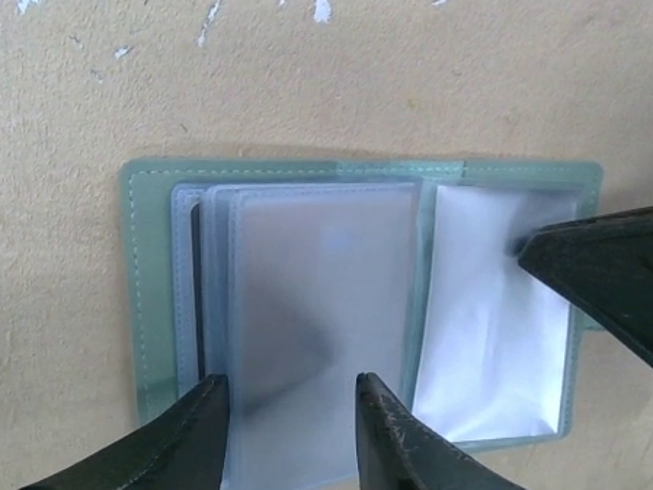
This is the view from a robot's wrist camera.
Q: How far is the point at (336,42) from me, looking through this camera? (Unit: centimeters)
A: about 15.9 cm
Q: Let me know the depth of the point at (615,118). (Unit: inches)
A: about 7.8 in
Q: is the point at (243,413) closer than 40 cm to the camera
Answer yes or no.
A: yes
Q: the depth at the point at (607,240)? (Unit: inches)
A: about 6.6 in
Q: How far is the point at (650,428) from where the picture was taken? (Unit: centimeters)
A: about 24.7 cm
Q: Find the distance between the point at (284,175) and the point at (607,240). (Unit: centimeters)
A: about 9.7 cm
